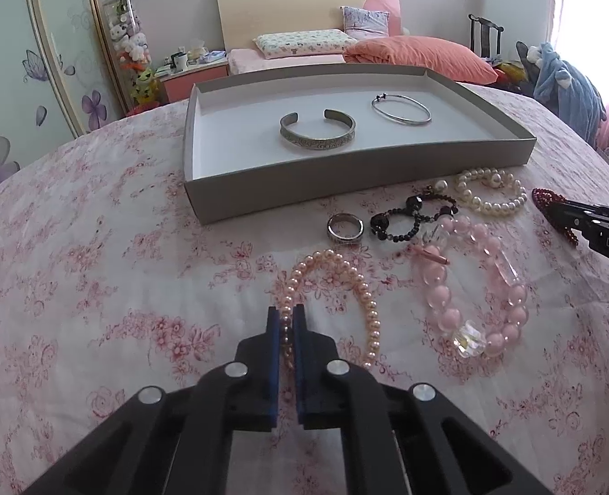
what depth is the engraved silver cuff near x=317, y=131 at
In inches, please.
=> 9 inches.
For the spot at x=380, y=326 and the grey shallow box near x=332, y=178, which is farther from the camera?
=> The grey shallow box near x=332, y=178.
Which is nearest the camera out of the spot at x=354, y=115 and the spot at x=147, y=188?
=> The spot at x=147, y=188.
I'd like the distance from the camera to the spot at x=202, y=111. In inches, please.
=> 11 inches.
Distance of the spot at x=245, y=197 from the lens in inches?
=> 6 inches.
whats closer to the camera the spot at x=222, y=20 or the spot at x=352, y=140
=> The spot at x=352, y=140.
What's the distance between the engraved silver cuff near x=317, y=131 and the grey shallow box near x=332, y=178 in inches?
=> 4 inches.
